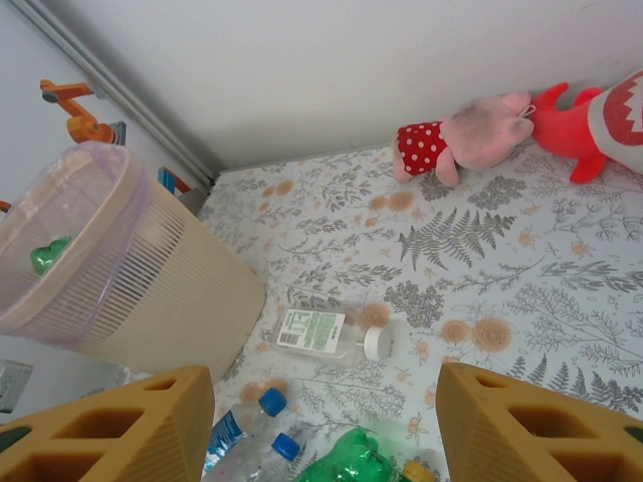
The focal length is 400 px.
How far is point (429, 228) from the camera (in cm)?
56.4
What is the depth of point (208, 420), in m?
0.094
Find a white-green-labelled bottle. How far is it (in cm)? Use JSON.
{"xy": [327, 333], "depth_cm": 50.0}
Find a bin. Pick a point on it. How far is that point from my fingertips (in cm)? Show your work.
Where the fingertips would meet: at (324, 384), depth ≈ 9.4 cm
Bin: at (121, 271), depth ≈ 44.0 cm
Ahead = object depth - fingertip depth = 44.0 - 9.4 = 34.6 cm
Right of the fingertips ≈ -22.6 cm
Down from the fingertips ≈ 0.1 cm
Total distance = sqrt(ahead^2 + right^2 + down^2) = sqrt(34.6^2 + (-22.6)^2 + 0.1^2) = 41.3 cm
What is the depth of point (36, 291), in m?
0.385
